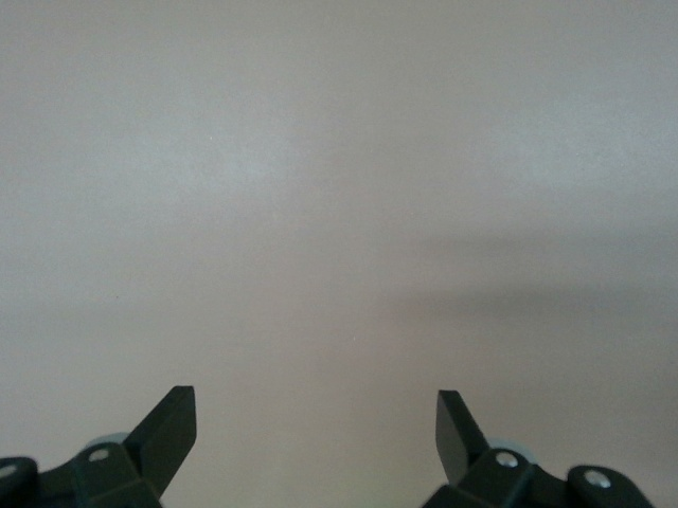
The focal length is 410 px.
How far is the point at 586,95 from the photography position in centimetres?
54.1

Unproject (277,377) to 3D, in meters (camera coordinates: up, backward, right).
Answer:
(-0.176, -0.607, -0.097)

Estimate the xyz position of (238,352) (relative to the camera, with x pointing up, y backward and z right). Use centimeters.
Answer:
(-13.9, -60.3, -15.2)

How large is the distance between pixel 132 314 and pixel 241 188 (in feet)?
0.81

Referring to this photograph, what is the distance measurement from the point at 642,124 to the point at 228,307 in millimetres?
621

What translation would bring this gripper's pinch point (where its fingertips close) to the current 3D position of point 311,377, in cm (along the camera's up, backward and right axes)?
(-11.3, -44.1, -3.4)

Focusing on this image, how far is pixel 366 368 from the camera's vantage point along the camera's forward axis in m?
0.60

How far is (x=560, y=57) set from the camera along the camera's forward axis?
53.5cm

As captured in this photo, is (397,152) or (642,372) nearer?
(397,152)

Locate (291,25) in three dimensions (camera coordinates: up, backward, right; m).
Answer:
(0.307, -0.537, -0.066)

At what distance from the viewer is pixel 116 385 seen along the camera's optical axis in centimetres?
61.5

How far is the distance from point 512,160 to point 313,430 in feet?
1.59

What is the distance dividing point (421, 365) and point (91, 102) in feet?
1.94

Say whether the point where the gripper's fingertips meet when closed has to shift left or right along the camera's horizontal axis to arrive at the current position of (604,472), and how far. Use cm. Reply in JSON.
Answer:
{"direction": "right", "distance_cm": 7.3}

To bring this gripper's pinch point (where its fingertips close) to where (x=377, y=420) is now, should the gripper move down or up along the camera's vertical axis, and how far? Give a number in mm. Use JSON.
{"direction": "down", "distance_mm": 181}

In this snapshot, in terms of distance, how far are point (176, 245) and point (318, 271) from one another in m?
0.20

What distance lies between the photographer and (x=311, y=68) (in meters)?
0.54

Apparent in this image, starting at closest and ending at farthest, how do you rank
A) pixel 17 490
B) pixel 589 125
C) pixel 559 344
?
pixel 17 490 < pixel 589 125 < pixel 559 344

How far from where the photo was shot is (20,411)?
24.56 inches

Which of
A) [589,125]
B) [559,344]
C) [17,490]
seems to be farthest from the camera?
[559,344]

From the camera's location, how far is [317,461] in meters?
0.62

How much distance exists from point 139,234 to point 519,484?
0.59 metres

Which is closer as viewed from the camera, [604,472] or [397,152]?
[604,472]

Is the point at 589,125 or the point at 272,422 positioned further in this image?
the point at 272,422

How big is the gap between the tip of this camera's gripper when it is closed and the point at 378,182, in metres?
0.44

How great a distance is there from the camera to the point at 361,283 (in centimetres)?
58.4

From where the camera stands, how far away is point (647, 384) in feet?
1.95
